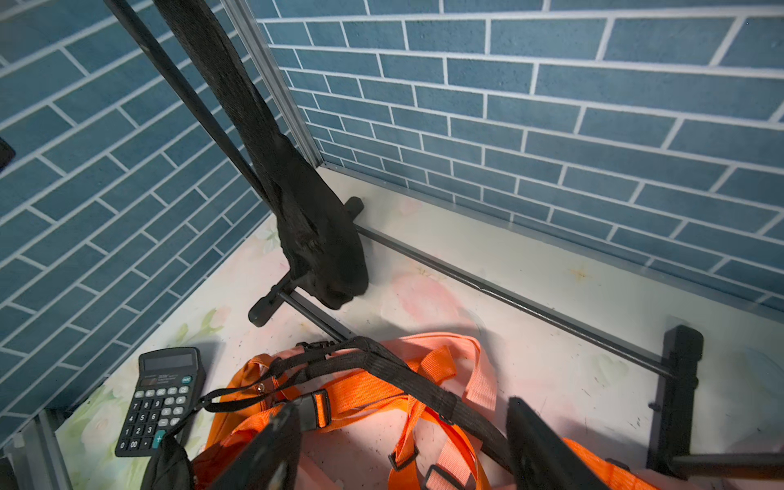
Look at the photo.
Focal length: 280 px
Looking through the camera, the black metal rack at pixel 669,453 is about twenty-nine centimetres away.
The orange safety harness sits thirty-six centimetres from the camera.
